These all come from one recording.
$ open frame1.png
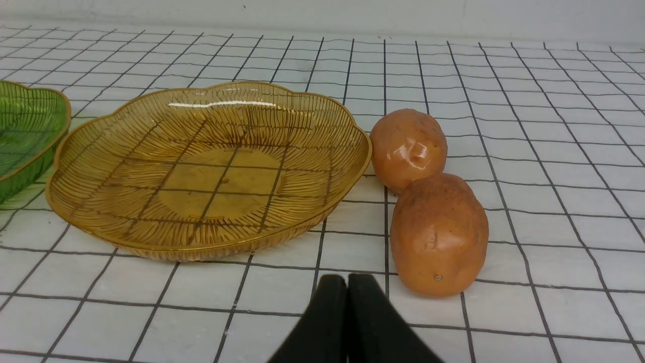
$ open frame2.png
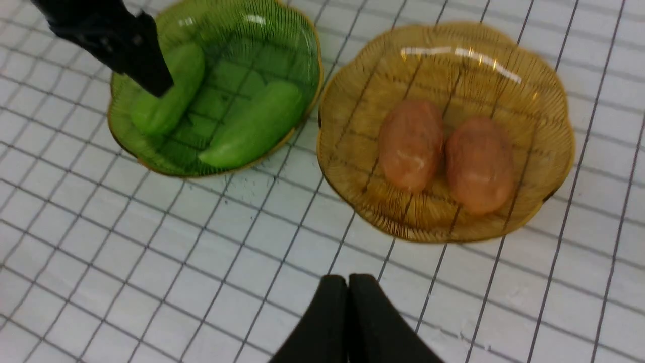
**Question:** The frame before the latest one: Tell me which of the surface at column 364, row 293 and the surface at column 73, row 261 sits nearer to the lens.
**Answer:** surface at column 364, row 293

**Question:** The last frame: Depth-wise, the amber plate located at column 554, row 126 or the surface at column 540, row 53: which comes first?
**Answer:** amber plate located at column 554, row 126

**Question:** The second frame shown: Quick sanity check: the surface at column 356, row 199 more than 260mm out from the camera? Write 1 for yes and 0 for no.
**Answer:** 1

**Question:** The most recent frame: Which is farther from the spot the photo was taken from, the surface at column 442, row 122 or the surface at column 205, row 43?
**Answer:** surface at column 205, row 43

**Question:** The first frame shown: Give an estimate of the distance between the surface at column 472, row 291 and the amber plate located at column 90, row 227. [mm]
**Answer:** 273

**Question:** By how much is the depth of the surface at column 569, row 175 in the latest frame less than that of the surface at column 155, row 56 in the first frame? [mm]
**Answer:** 178

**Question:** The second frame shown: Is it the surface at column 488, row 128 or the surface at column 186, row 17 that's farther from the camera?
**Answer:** surface at column 186, row 17

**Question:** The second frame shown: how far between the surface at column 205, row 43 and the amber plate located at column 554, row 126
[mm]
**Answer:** 426

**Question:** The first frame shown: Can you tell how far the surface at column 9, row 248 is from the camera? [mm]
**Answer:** 337

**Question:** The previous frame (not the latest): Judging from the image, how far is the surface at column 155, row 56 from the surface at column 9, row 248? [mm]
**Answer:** 388

